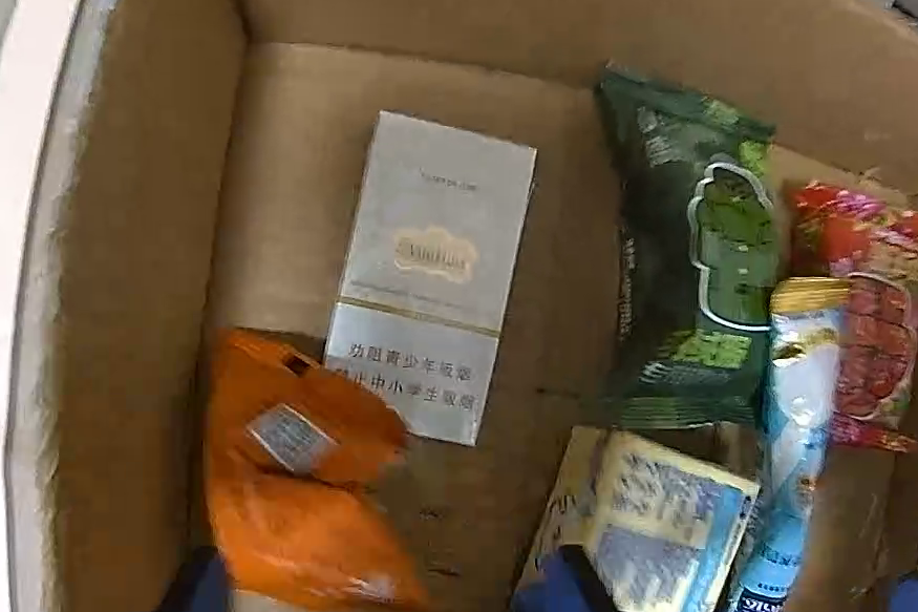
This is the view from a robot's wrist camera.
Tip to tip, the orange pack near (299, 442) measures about 3 inches.
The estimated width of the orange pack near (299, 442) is 2 inches.
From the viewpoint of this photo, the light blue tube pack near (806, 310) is 7 inches away.
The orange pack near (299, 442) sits 7 inches from the camera.
